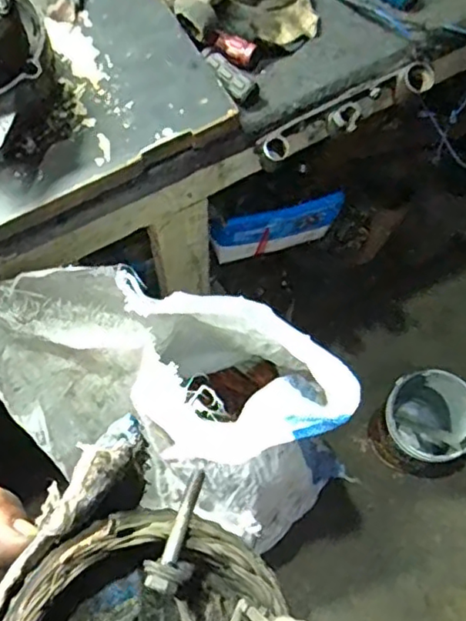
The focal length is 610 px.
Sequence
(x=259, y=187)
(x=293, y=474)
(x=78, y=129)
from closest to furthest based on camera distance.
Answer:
(x=78, y=129)
(x=293, y=474)
(x=259, y=187)

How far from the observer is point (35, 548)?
0.687 ft

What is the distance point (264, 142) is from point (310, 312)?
73.6cm

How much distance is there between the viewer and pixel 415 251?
1.335 metres

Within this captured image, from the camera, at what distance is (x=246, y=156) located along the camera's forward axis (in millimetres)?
680

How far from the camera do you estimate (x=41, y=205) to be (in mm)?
548

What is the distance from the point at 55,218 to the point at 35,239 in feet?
0.100

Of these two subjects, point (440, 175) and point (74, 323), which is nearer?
point (74, 323)

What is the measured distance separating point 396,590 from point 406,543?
0.099m

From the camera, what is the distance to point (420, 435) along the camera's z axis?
1367 millimetres

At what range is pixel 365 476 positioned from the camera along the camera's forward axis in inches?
51.91

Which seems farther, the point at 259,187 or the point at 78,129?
the point at 259,187

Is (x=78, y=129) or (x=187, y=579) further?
(x=78, y=129)

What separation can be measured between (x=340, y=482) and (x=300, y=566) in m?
0.202

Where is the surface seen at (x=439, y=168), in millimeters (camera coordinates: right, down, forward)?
(377, -257, 1142)

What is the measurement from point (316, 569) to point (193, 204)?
914 millimetres

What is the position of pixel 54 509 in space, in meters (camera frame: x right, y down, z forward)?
(-0.064, 0.071, 0.209)

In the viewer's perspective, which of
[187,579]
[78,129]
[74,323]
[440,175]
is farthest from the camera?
[440,175]

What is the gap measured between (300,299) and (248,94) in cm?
71.1

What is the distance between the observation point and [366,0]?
680 millimetres

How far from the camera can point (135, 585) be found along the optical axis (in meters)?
0.232

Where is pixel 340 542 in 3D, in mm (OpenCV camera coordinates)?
(232, 503, 1282)

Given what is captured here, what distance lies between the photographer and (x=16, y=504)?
23.1 cm
